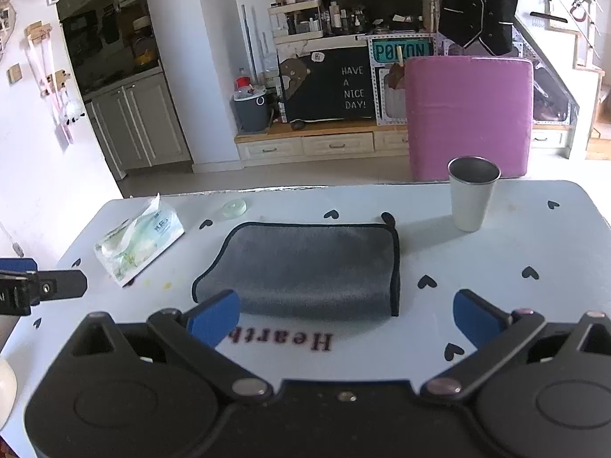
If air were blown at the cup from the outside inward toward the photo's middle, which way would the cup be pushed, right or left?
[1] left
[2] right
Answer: [1]
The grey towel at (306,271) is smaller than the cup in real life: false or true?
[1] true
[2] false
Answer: [2]
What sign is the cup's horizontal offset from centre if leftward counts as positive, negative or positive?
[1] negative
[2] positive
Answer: [1]
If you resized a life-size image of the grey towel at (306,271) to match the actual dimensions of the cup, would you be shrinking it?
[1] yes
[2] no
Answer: [1]
